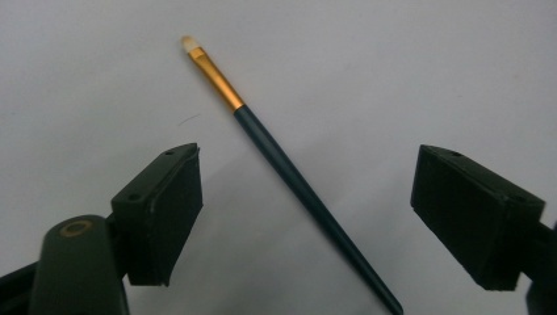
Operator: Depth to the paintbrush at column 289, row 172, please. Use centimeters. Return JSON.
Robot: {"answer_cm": 12}
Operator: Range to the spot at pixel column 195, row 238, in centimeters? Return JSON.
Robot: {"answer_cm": 12}
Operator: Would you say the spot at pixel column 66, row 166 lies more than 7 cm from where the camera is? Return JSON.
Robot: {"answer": true}
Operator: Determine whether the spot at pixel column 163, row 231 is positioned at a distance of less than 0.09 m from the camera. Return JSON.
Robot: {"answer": true}
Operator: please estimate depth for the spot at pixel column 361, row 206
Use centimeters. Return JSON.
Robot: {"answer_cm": 13}
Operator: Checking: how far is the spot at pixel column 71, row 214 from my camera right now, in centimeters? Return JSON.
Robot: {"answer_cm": 12}
